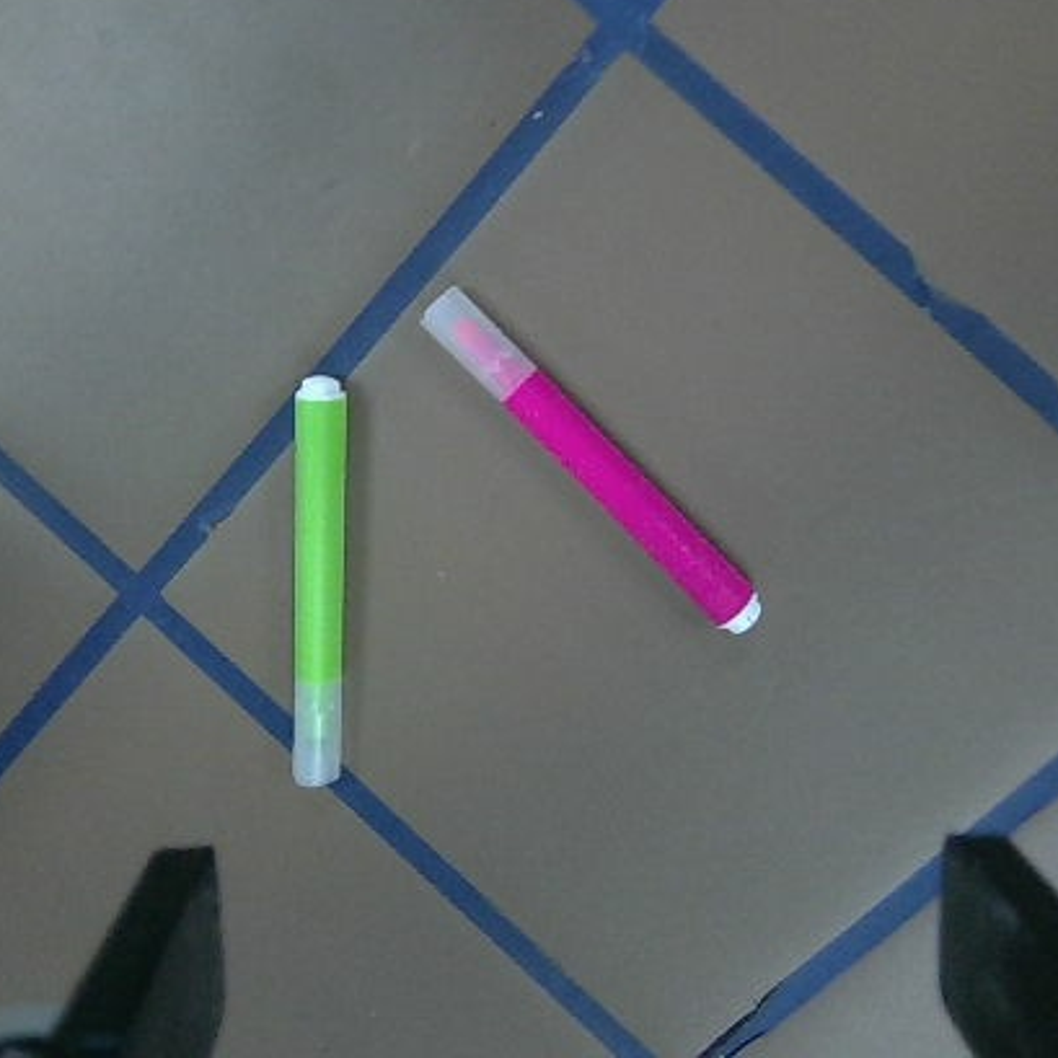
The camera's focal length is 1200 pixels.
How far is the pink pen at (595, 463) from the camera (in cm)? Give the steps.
Actual size ≈ 13.3 cm
Opposite edges: (435, 301), (751, 621)
Apparent size = √((751 − 435)² + (621 − 301)²) = 450 px
Distance = focal length × actual size / apparent size = 1200 × 13.3 / 450 = 35.5 cm
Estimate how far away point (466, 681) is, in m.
0.387
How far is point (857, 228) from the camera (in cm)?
33.7
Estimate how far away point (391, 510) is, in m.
0.381
